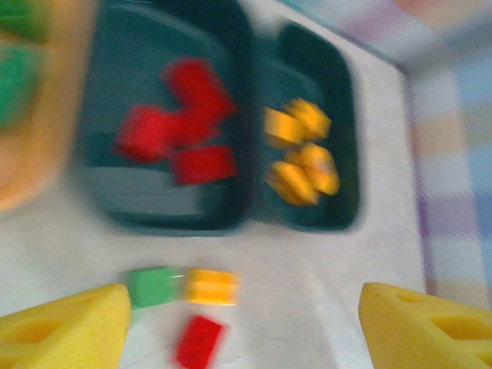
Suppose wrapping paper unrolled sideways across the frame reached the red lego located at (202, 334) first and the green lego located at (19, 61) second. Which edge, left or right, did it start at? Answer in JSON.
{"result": "right"}
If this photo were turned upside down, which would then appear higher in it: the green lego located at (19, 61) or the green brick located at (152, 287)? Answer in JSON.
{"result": "the green brick"}
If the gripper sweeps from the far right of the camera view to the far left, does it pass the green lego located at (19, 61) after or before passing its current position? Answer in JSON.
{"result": "after"}
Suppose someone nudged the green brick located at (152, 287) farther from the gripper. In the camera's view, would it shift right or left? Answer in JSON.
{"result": "left"}
